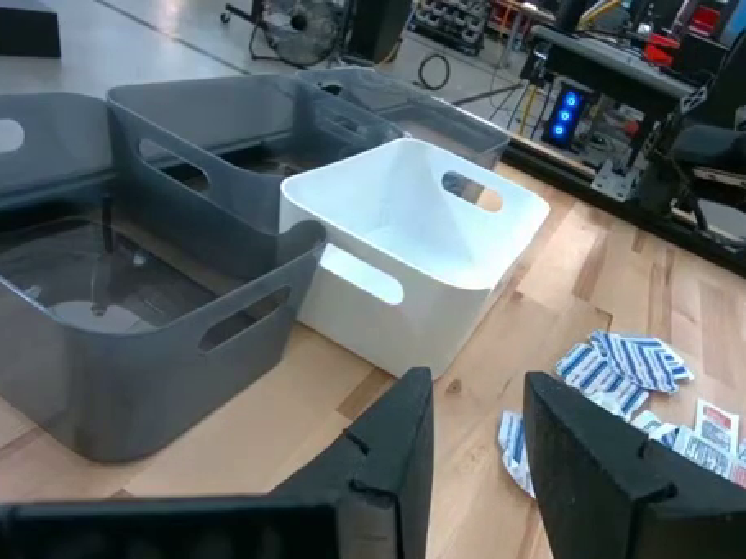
Q: How much further along its pointing direction must the tool tip go to reach the level of the grey bin at <105, 295>?
A: approximately 21.2 cm
Q: Is the target, the grey bin at <105, 295>, left or right of where the fingers are?
A: left
